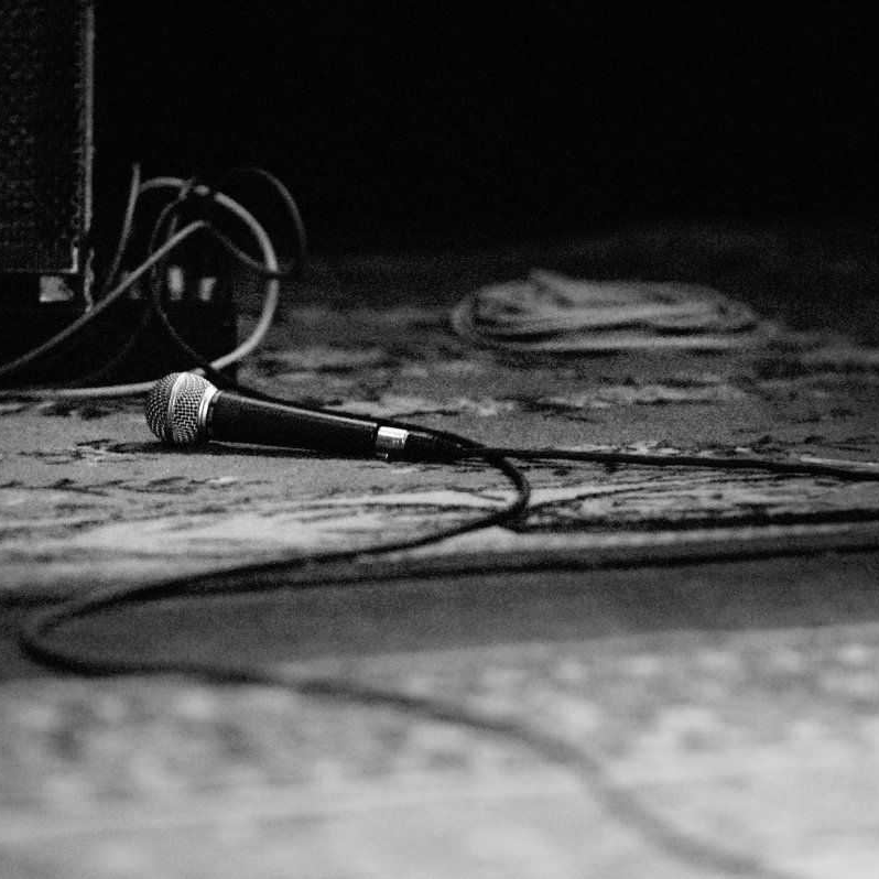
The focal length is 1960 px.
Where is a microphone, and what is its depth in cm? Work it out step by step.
Position in the image: (278, 423)
Opposite edges: (145, 404), (463, 452)
Size in the image = √((463 - 145)² + (452 - 404)²) = 322 px
Physical size ≈ 22.6 cm
Depth = focal length × physical size / size in the image = 1960 × 22.6 / 322 = 137.6 cm
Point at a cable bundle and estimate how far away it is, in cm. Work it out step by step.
Position in the image: (606, 317)
Opposite edges: (453, 312), (772, 325)
Size in the image = √((772 - 453)² + (325 - 312)²) = 319 px
Physical size ≈ 31.4 cm
Depth = focal length × physical size / size in the image = 1960 × 31.4 / 319 = 192.9 cm
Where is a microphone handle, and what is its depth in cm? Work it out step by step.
Position in the image: (288, 427)
Opposite edges: (208, 415), (375, 441)
Size in the image = √((375 - 208)² + (441 - 415)²) = 169 px
Physical size ≈ 11.8 cm
Depth = focal length × physical size / size in the image = 1960 × 11.8 / 169 = 136.9 cm
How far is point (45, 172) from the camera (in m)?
1.570
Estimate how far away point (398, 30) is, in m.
2.609
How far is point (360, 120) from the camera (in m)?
2.631
